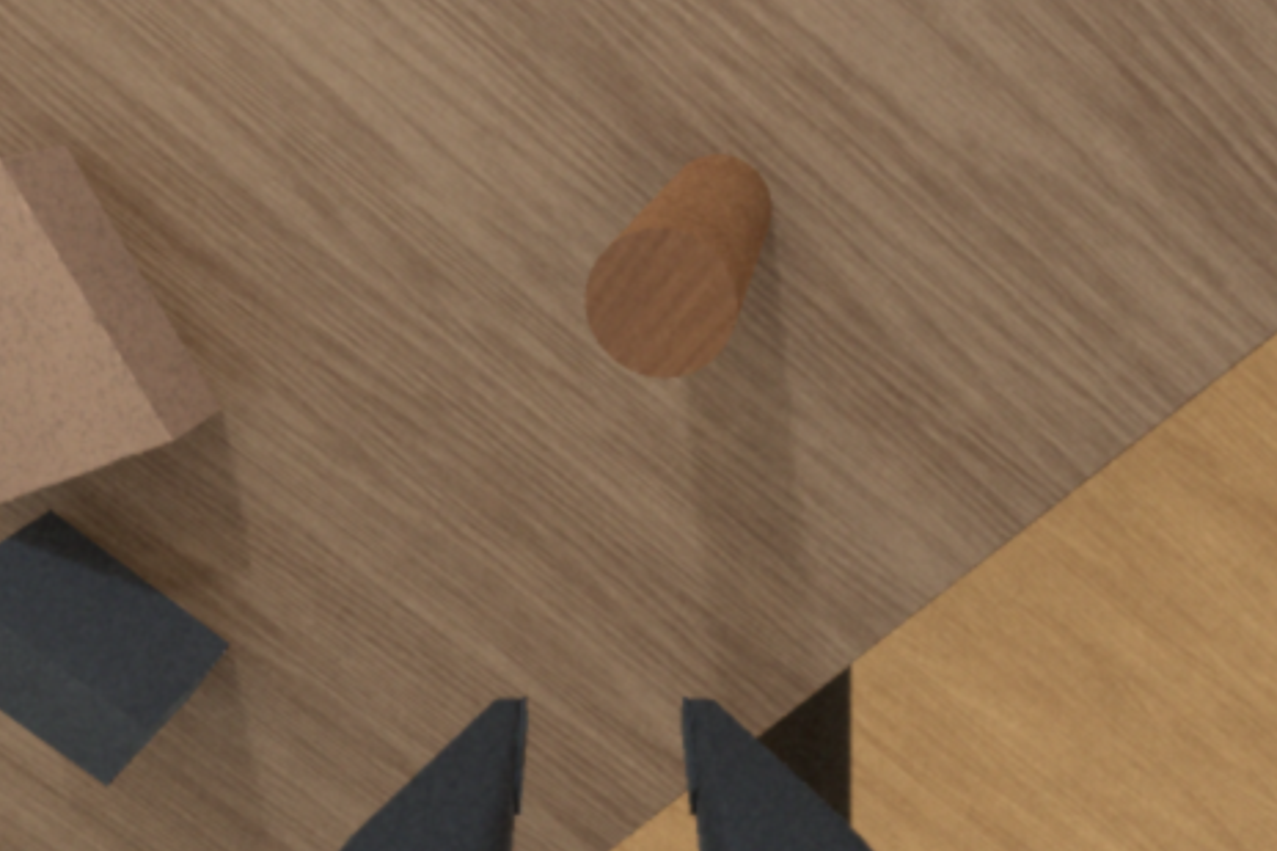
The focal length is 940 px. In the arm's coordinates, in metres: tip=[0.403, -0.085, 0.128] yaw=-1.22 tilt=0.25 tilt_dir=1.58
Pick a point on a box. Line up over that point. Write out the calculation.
Box: at (12, 331)
Going straight down, the gripper lands at: (726, 353)
Error right in the picture ≈ -0.214 m
Error up in the picture ≈ -0.003 m
Picture right, in the arm's axes = (cos(yaw), sin(yaw)) = (cos(-1.22), sin(-1.22)) = (0.344, -0.939)
Picture up, in the arm's axes = (-sin(yaw), cos(yaw)) = (0.939, 0.344)
Move = error right × picture right + error up × picture up = -0.214 × (0.344, -0.939) + (-0.003) × (0.939, 0.344) = (-0.076, 0.200) m
New position = tip + move = (0.403, -0.085) + (-0.076, 0.200) = (0.327, 0.115) m
Length of the move = √((-0.076)² + 0.200²) = 0.214 m
Lined up already (within 0.02 m)? 0.214 ≥ 0.02, so no
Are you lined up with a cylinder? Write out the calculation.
Cylinder: at (681, 268)
Going straight down, the gripper lands at: (726, 353)
Error right in the picture ≈ -0.002 m
Error up in the picture ≈ 0.048 m
Picture right, in the arm's axes = (cos(yaw), sin(yaw)) = (cos(-1.22), sin(-1.22)) = (0.344, -0.939)
Picture up, in the arm's axes = (-sin(yaw), cos(yaw)) = (0.939, 0.344)
Move = error right × picture right + error up × picture up = -0.002 × (0.344, -0.939) + 0.048 × (0.939, 0.344) = (0.044, 0.018) m
New position = tip + move = (0.403, -0.085) + (0.044, 0.018) = (0.447, -0.067) m
Length of the move = √(0.044² + 0.018²) = 0.048 m
Lined up (within 0.02 m)? 0.048 ≥ 0.02, so no
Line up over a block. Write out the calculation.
Block: at (67, 643)
Going straight down, the gripper lands at: (726, 353)
Error right in the picture ≈ -0.214 m
Error up in the picture ≈ -0.110 m
Picture right, in the arm's axes = (cos(yaw), sin(yaw)) = (cos(-1.22), sin(-1.22)) = (0.344, -0.939)
Picture up, in the arm's axes = (-sin(yaw), cos(yaw)) = (0.939, 0.344)
Move = error right × picture right + error up × picture up = -0.214 × (0.344, -0.939) + (-0.110) × (0.939, 0.344) = (-0.177, 0.163) m
New position = tip + move = (0.403, -0.085) + (-0.177, 0.163) = (0.226, 0.078) m
Length of the move = √((-0.177)² + 0.163²) = 0.241 m
Lined up already (within 0.02 m)? 0.241 ≥ 0.02, so no
